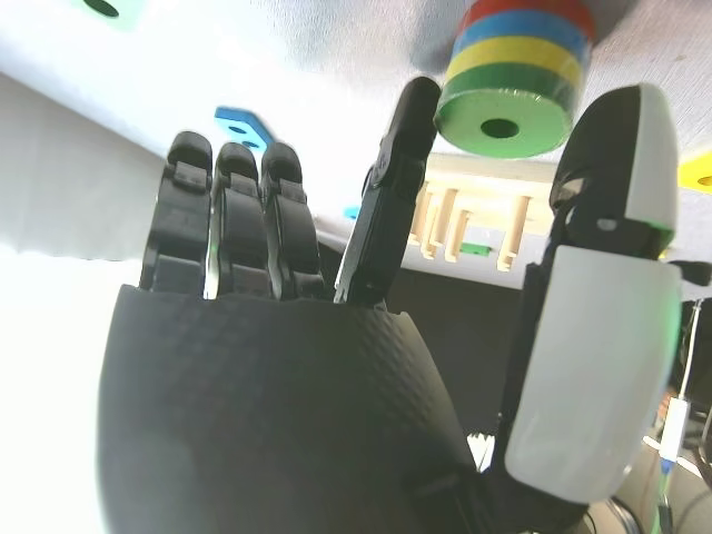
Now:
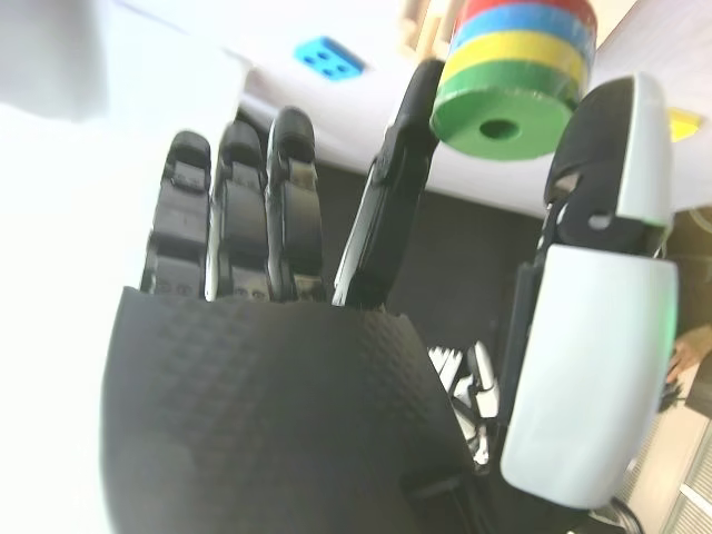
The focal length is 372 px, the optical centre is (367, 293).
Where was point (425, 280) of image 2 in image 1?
[471, 367]
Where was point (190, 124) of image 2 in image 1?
hidden
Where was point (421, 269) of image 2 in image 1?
[466, 356]
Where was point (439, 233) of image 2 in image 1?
[482, 321]
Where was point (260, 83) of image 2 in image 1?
[322, 223]
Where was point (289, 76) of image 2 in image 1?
[343, 221]
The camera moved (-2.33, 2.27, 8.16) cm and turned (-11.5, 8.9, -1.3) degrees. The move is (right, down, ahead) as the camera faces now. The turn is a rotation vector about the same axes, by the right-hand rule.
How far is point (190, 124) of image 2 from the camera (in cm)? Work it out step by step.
In image 1: hidden, so can't triangulate
Estimated depth ≈ 33.9 cm
